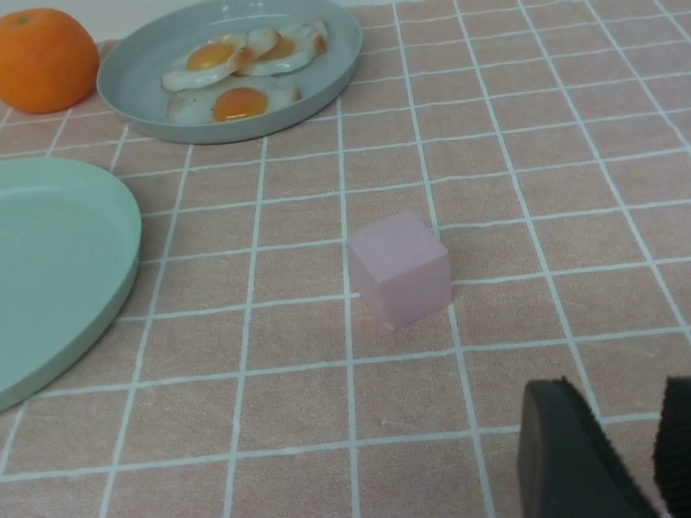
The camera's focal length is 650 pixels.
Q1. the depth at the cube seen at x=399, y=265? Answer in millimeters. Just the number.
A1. 273

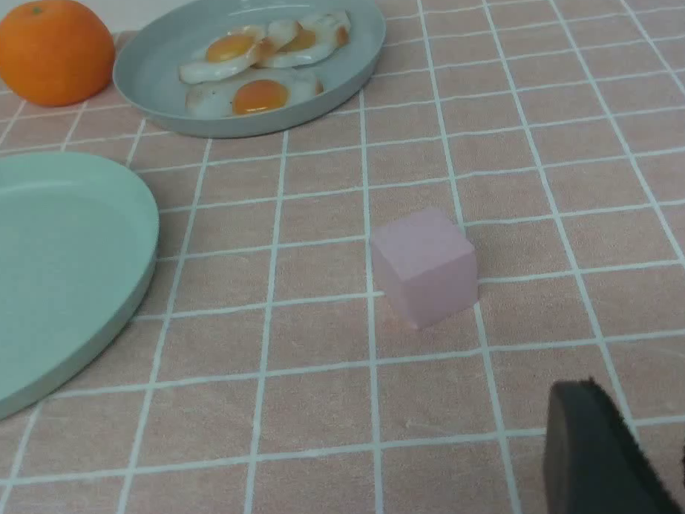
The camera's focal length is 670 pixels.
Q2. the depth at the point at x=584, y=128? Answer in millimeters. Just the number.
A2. 380

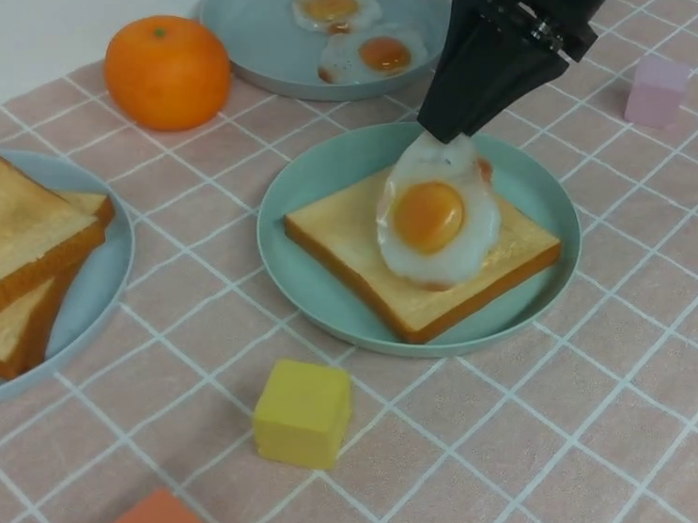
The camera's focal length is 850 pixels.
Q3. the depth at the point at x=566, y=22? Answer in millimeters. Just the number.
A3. 413

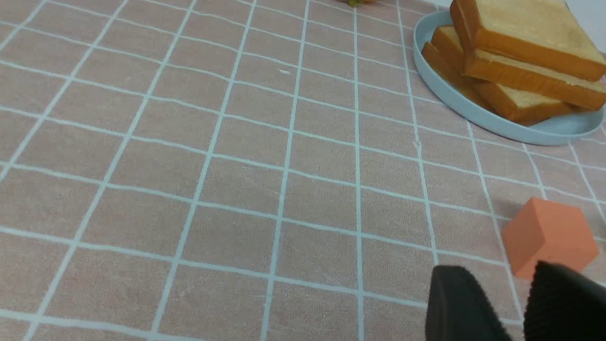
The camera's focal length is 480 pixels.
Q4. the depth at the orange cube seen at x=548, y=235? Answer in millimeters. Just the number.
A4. 277

